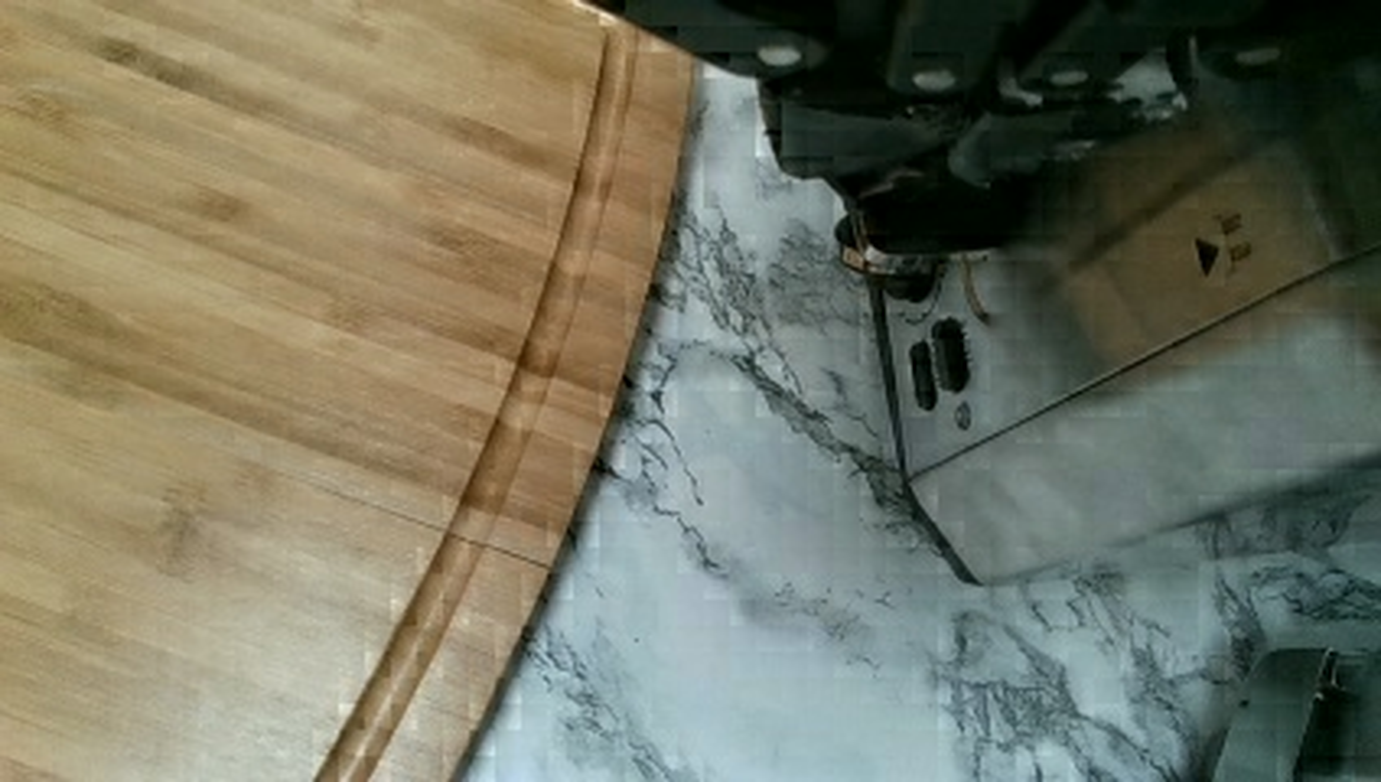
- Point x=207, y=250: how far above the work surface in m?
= 0.018
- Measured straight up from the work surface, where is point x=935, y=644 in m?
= 0.000
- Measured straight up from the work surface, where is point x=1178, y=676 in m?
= 0.000
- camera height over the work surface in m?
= 0.261
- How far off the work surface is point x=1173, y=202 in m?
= 0.139
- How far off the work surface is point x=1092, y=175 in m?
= 0.123
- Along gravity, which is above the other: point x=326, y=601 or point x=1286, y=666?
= point x=1286, y=666
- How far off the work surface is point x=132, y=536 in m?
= 0.017
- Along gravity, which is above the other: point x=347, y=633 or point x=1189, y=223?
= point x=1189, y=223
